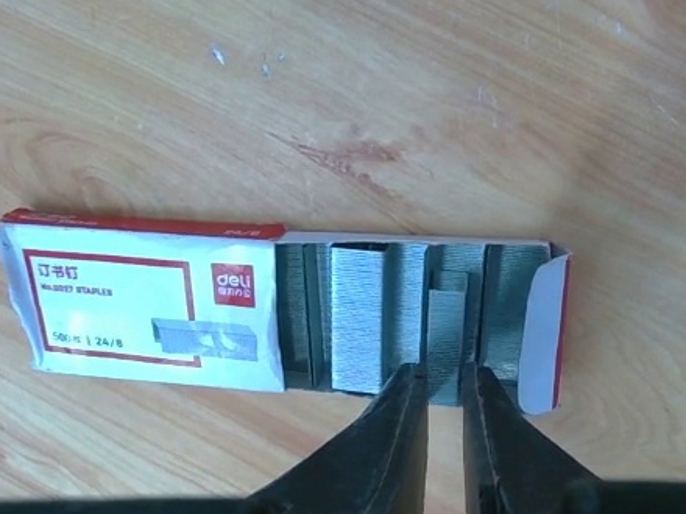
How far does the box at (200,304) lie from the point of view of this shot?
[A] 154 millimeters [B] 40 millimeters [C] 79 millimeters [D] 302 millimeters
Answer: [A] 154 millimeters
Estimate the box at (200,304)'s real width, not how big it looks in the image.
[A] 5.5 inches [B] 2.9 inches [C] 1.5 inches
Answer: [C] 1.5 inches
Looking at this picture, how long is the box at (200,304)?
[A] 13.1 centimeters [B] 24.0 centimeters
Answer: [A] 13.1 centimeters
